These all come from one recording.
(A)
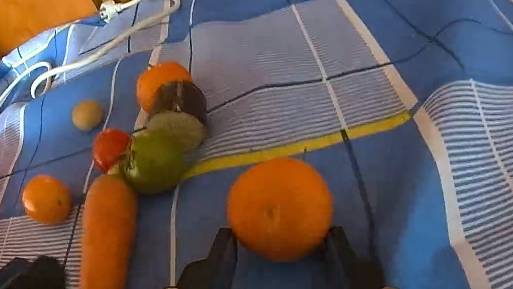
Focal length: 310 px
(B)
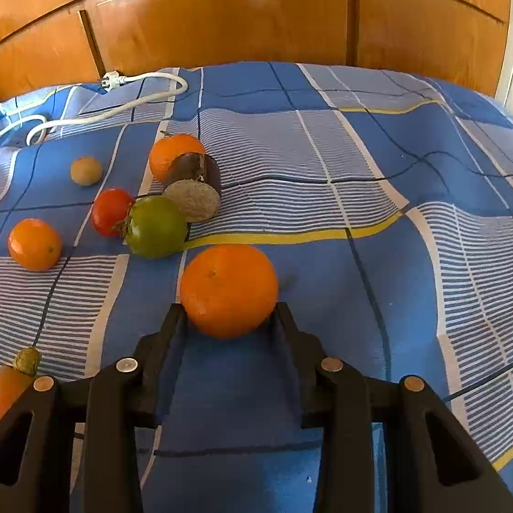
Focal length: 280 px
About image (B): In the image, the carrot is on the left.
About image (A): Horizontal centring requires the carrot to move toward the right.
